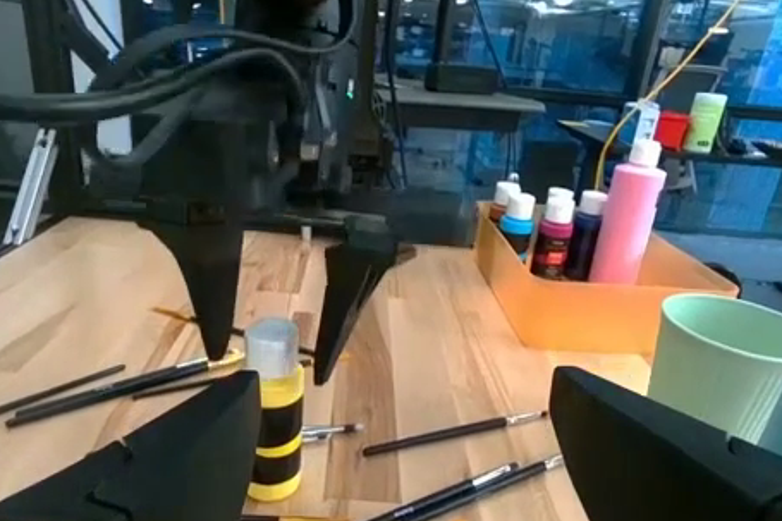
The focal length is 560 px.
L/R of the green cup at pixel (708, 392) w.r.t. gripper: Right.
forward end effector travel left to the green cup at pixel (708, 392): 16 cm.
